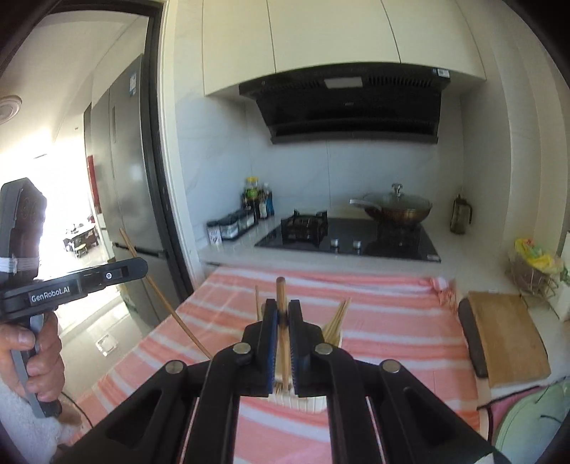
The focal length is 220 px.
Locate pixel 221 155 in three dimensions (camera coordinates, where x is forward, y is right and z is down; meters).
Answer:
(1.036, -0.307, -0.470)

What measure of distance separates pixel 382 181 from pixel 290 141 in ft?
1.775

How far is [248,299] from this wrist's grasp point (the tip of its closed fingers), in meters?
0.576

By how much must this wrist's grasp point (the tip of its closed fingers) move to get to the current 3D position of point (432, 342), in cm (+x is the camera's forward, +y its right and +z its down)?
(28.1, 37.4, 20.0)

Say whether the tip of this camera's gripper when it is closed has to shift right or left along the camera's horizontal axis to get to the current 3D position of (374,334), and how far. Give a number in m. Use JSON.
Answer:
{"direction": "right", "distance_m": 0.233}

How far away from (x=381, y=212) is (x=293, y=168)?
0.643m

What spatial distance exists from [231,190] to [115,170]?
73.5 cm

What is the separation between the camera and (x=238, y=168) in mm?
1184

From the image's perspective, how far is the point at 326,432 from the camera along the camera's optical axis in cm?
28.0

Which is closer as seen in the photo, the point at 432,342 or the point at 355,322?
the point at 432,342

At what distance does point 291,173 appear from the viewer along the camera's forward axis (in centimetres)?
123.6

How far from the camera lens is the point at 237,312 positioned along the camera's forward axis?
626mm

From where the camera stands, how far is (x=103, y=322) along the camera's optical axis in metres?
1.844

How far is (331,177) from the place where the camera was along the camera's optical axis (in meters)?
1.158

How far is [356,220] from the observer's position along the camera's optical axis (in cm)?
110.6

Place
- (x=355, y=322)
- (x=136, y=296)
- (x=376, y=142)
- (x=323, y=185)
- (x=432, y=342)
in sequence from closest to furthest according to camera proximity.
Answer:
(x=432, y=342), (x=355, y=322), (x=376, y=142), (x=323, y=185), (x=136, y=296)

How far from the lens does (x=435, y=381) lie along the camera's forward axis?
12.22 inches

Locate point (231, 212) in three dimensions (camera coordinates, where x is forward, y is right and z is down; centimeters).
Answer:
(115.7, -27.2, -18.7)

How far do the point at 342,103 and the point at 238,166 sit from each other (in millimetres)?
667

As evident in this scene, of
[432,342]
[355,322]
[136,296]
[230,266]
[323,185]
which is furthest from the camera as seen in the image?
[136,296]

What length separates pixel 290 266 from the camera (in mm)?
765

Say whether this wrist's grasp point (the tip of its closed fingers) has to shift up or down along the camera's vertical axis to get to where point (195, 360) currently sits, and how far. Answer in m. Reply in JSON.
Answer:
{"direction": "down", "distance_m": 0.243}

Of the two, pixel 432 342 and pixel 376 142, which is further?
pixel 376 142

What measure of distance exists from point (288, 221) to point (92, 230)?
215.50 inches

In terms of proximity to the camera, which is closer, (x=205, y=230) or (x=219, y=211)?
(x=205, y=230)

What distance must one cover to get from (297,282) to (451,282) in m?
0.524

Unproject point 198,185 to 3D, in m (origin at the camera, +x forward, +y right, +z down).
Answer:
(0.916, -0.372, -0.277)
